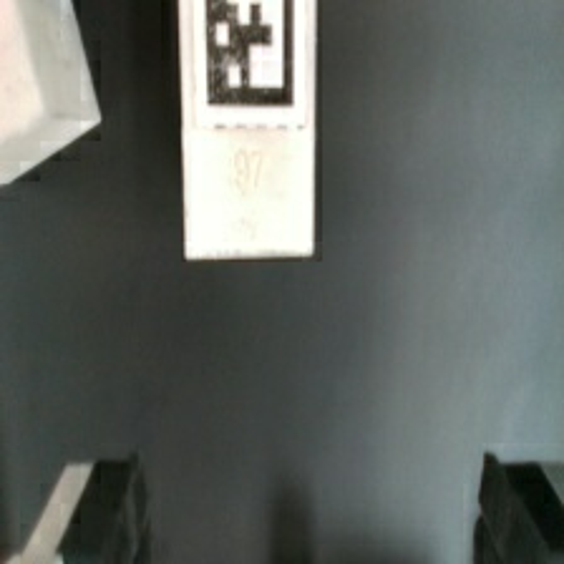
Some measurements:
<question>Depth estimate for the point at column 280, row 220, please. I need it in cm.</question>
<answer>9 cm</answer>
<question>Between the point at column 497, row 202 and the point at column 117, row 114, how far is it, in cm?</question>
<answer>12 cm</answer>
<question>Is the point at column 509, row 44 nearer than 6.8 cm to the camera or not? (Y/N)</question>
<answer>N</answer>
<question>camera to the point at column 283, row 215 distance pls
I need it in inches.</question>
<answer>4 in</answer>
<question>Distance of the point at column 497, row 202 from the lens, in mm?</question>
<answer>126 mm</answer>
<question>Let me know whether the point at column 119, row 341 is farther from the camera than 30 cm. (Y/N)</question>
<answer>N</answer>
